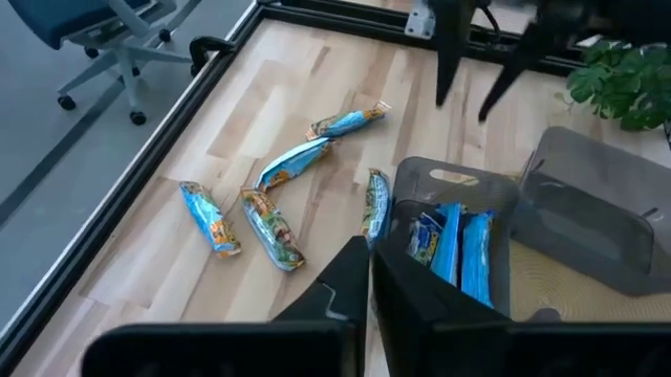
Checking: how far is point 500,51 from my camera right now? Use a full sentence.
The estimated depth of point 500,51 from the camera is 59.6 centimetres.
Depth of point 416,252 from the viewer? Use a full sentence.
Looking through the camera, point 416,252 is about 38.8 centimetres away.
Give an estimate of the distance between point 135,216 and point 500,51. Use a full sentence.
Going straight from point 135,216 to point 500,51 covers 63.8 centimetres.
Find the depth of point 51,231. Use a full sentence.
In this image, the depth of point 51,231 is roughly 133.5 centimetres.
